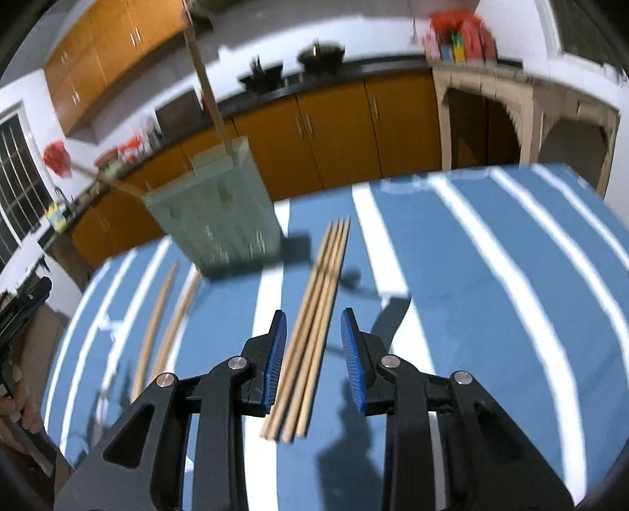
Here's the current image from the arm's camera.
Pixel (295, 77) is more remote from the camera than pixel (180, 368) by 1076 millimetres.
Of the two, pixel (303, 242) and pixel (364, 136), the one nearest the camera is pixel (303, 242).
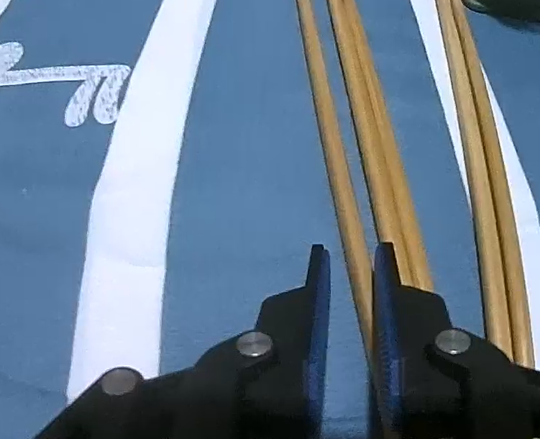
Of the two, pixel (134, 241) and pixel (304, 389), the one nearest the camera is pixel (304, 389).
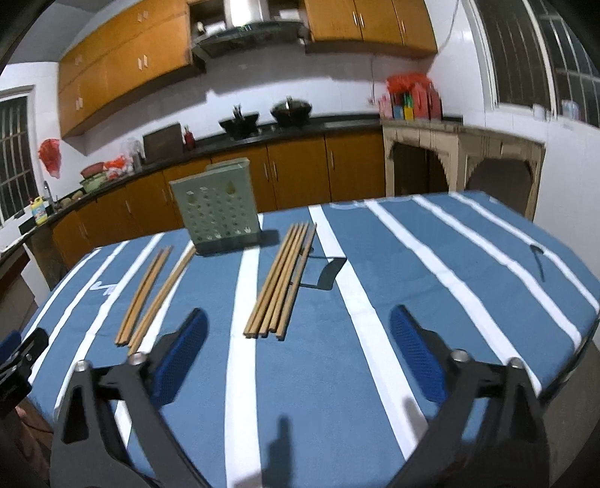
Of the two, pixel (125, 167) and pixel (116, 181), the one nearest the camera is pixel (116, 181).
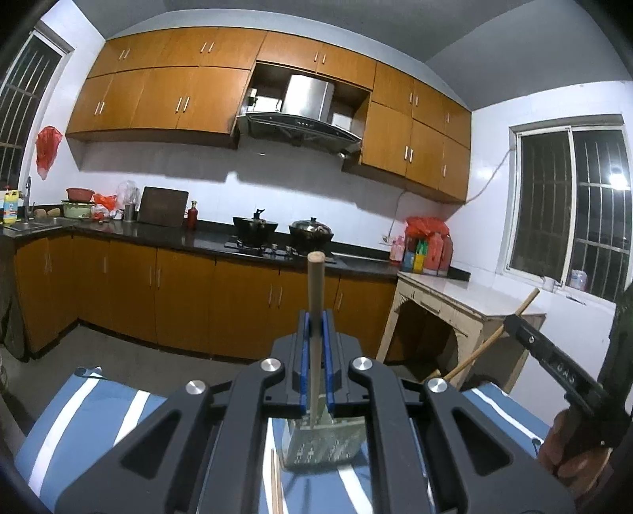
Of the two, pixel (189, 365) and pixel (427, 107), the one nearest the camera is pixel (189, 365).
